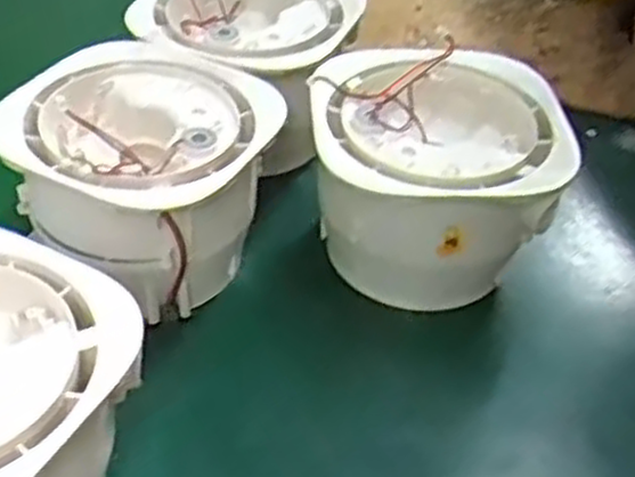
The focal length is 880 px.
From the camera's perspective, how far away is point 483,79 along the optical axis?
52.9 cm

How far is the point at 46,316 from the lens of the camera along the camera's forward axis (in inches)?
14.80

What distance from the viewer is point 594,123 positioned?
69.1 centimetres

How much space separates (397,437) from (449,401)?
4.0 cm

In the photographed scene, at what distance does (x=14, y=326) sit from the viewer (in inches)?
14.82

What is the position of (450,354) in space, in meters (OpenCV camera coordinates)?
(0.077, 0.067, 0.511)

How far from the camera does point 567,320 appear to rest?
0.615 metres

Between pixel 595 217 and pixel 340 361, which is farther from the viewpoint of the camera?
pixel 595 217

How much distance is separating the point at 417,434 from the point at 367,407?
31 millimetres

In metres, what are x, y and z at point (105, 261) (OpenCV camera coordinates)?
(-0.112, 0.012, 0.462)

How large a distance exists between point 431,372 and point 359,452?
0.237 feet

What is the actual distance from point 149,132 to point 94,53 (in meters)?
0.064

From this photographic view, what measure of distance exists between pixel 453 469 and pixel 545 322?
22.2 centimetres

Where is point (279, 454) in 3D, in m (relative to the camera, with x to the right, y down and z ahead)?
(-0.019, 0.110, 0.447)

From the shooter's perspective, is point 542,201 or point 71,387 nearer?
point 71,387

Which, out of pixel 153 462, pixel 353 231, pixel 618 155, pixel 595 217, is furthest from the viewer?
pixel 618 155

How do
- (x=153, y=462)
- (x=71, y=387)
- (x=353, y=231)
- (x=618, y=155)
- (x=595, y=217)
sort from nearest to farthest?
1. (x=71, y=387)
2. (x=153, y=462)
3. (x=353, y=231)
4. (x=595, y=217)
5. (x=618, y=155)

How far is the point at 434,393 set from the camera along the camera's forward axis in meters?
0.481

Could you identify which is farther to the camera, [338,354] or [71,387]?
[338,354]

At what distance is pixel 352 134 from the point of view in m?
0.487

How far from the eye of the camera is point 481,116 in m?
0.530

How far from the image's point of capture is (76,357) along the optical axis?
0.353 meters

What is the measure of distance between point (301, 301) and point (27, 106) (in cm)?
19.2
